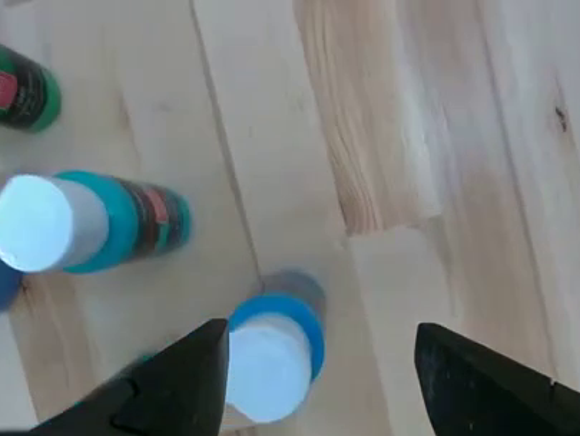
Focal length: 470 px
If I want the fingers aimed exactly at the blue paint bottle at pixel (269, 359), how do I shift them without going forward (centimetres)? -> Correction is 1.4 centimetres left and 1.2 centimetres down.
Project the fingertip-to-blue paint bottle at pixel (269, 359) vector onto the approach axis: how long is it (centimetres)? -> 1.1 centimetres forward.
